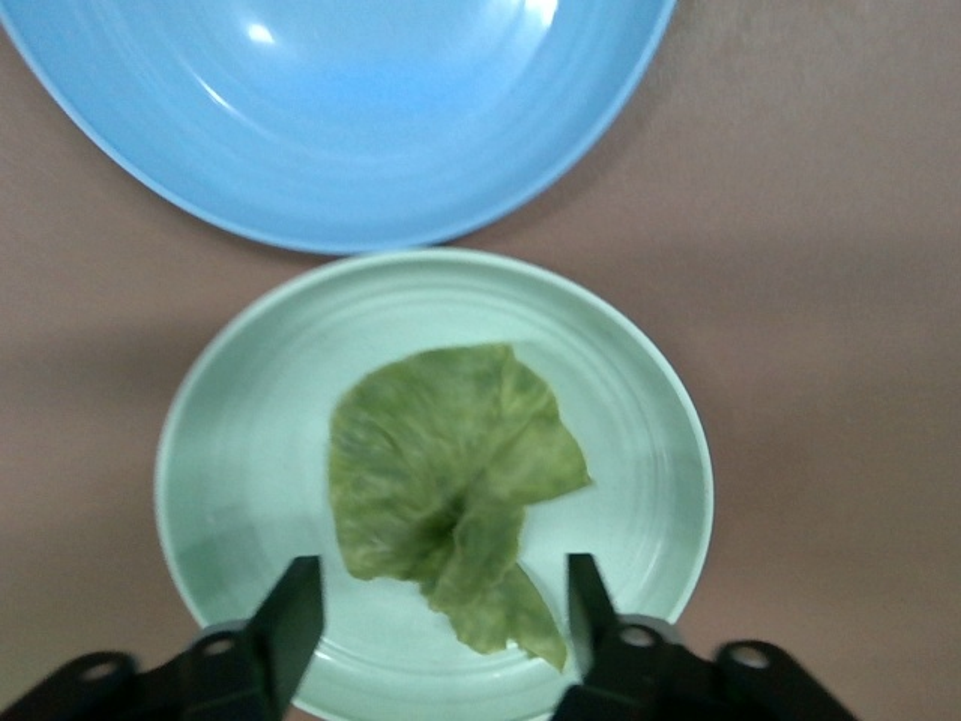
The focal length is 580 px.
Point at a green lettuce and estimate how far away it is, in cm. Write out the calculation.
Position in the image: (452, 439)
Edge pixels: (439, 611), (474, 345)
Span in pixels = sqrt((474 - 439)^2 + (611 - 345)^2) = 268 px
True span: about 10.1 cm
Depth = focal length * true span / span in pixels = 580 * 10.1 / 268 = 21.9 cm
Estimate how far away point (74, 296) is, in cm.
21.2
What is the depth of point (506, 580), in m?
0.220
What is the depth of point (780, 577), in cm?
24.9
